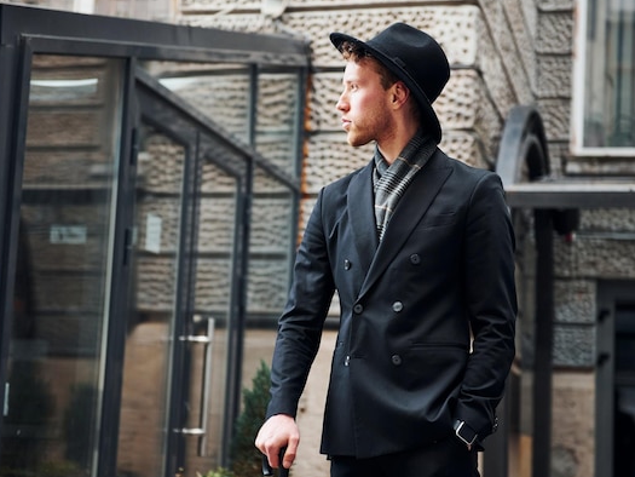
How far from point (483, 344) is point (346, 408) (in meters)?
0.35

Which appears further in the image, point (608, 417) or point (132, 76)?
point (608, 417)

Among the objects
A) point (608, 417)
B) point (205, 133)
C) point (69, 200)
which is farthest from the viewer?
point (608, 417)

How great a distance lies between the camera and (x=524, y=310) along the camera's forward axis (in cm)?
1069

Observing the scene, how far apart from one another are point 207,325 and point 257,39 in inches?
67.1

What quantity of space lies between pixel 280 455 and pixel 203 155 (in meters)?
4.17

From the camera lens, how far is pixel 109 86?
19.4ft

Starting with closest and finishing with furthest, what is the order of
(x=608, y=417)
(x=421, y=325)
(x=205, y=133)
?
(x=421, y=325) < (x=205, y=133) < (x=608, y=417)

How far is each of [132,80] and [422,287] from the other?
3.39 m

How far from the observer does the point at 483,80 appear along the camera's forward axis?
7.84 metres

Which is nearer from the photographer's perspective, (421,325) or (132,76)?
(421,325)

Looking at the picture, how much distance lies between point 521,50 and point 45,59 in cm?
530

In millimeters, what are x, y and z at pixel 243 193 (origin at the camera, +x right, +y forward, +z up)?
(-442, 7569, 272)

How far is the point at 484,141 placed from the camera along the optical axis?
26.5 feet

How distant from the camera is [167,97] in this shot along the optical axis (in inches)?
252

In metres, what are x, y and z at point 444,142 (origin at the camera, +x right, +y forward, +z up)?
(0.77, 7.62, 0.58)

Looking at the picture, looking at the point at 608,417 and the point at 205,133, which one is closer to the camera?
the point at 205,133

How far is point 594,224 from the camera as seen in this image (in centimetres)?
1056

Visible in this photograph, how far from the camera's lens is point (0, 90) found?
527 cm

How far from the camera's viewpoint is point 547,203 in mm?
7434

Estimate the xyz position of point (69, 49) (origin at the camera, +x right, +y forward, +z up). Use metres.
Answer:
(-1.09, 5.55, 0.83)

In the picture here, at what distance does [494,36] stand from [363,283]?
5.64 meters

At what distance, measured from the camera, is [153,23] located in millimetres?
6207
